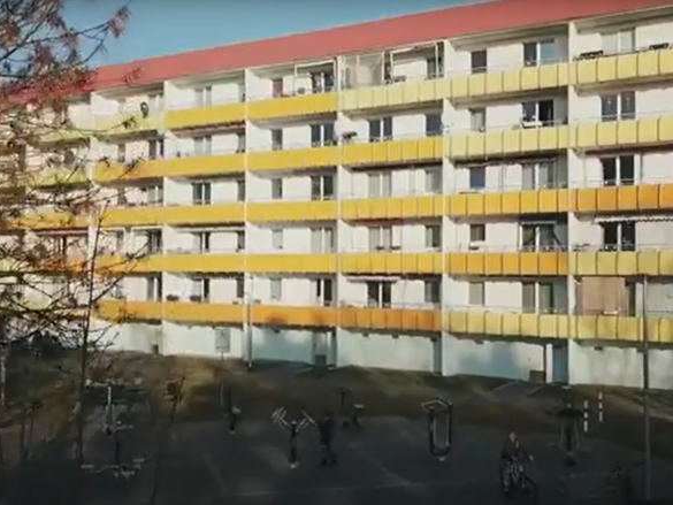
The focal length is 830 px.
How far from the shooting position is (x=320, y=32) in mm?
25851

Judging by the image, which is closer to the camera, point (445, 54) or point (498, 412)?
point (498, 412)

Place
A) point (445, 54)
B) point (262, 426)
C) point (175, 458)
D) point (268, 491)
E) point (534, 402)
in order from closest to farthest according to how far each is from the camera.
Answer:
point (268, 491) → point (175, 458) → point (262, 426) → point (534, 402) → point (445, 54)

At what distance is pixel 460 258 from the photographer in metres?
23.0

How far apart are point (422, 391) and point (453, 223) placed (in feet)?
16.2

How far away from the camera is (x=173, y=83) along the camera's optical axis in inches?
1121

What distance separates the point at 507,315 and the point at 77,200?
19.0m

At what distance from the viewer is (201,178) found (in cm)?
2843

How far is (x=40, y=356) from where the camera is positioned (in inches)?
215

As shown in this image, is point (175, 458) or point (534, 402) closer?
point (175, 458)

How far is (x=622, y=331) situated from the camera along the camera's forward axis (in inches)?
809

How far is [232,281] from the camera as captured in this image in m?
27.6

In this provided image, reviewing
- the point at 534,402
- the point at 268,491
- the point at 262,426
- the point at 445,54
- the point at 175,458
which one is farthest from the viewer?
the point at 445,54

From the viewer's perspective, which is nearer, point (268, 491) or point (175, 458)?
point (268, 491)

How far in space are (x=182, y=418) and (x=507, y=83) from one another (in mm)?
12227

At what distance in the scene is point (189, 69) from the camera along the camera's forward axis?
92.2 feet

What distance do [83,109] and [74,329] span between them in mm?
1361

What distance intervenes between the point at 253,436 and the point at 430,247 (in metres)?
10.1

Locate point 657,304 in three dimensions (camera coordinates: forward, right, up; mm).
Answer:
(20723, 7856, -1269)

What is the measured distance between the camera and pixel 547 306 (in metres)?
22.1

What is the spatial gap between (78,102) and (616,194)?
18.7 m

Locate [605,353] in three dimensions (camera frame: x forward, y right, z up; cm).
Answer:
(2139, 682, -257)

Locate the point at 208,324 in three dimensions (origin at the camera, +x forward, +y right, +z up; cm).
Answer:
(2780, -432, -245)
